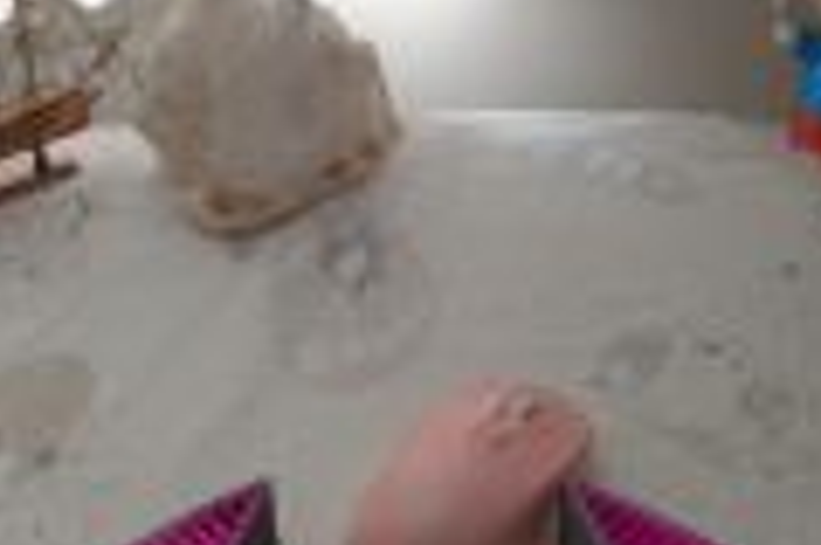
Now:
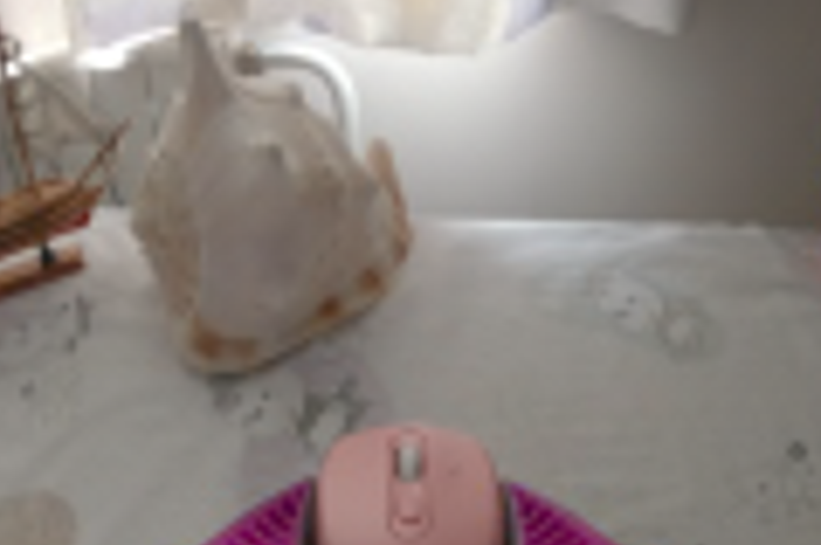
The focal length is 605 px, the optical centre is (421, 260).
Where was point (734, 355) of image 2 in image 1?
[715, 200]
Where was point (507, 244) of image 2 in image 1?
[491, 127]
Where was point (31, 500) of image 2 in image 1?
[40, 364]
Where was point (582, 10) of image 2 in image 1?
out of view
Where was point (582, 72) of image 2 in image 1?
[540, 0]
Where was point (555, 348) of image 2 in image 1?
[553, 195]
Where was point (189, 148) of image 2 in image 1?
[207, 19]
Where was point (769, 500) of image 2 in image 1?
[776, 302]
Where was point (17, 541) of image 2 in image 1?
[25, 405]
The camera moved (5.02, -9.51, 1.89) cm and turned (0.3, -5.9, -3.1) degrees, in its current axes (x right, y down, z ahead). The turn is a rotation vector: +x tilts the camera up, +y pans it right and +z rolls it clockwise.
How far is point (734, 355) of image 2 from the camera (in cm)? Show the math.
In image 1: (715, 200)
Lens distortion: too large to triangulate
Depth ≈ 37.4 cm
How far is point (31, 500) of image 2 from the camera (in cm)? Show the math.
In image 1: (40, 364)
Lens distortion: too large to triangulate
Depth ≈ 28.2 cm
